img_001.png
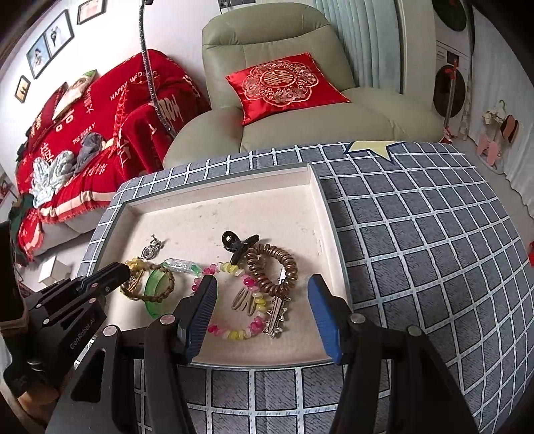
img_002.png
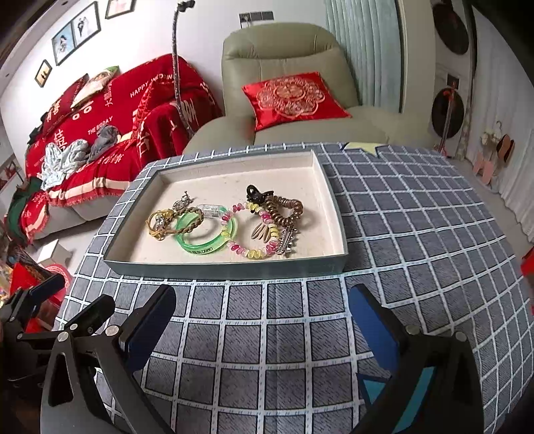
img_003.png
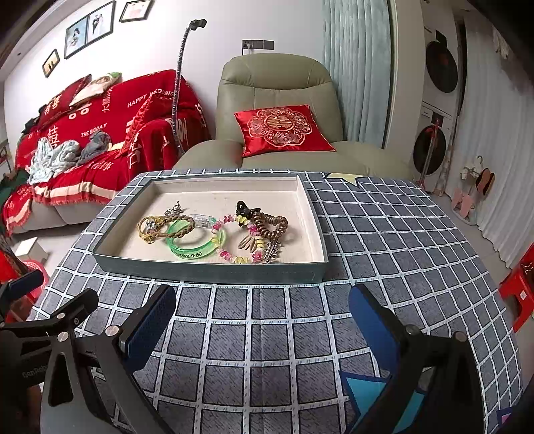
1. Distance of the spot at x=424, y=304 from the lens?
Roughly 7.0 in.
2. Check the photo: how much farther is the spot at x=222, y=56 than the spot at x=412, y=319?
The spot at x=222, y=56 is 40.6 in farther back.
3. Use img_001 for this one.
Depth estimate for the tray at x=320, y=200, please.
That's 8.2 in.
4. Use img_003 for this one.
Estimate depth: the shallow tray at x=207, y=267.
Roughly 7.8 in.
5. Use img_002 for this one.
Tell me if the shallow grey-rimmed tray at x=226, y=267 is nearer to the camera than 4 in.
No
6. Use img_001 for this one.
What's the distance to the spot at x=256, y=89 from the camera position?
Looks like 26.2 in.
